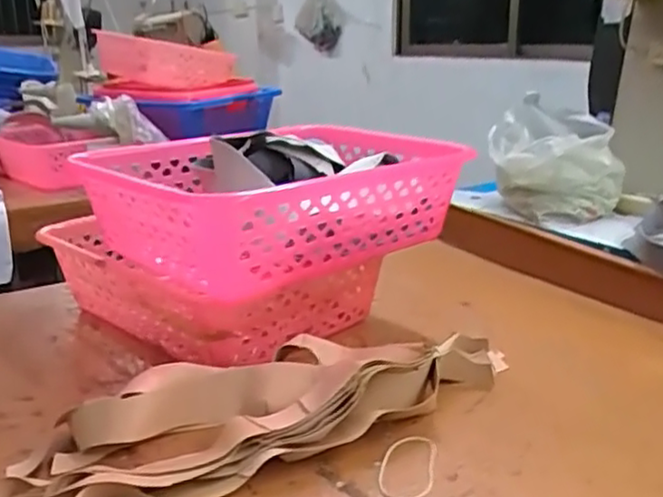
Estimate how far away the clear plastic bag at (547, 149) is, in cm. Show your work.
Edges: (492, 160), (621, 161)
True span ≈ 22.6 cm
Span in the image = sqrt((621 - 492)^2 + (161 - 160)^2) = 129 px
Focal length ≈ 670 px
Distance from the camera = focal length * true span / span in the image = 670 * 22.6 / 129 = 117.4 cm
